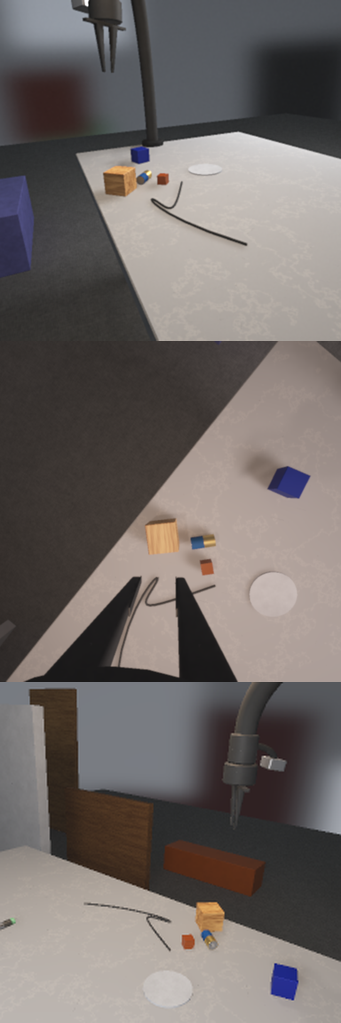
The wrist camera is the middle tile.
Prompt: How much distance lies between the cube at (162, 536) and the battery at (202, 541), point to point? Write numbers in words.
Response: eighty-seven millimetres

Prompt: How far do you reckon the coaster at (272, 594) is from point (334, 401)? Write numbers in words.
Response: four hundred eleven millimetres

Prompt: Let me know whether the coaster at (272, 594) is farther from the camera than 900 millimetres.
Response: no

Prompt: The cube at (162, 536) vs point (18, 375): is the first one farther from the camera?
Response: no

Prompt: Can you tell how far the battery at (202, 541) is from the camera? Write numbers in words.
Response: four hundred seven millimetres

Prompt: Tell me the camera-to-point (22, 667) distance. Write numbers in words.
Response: four hundred ninety-three millimetres

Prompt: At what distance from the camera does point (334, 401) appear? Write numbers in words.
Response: three hundred eighty-seven millimetres

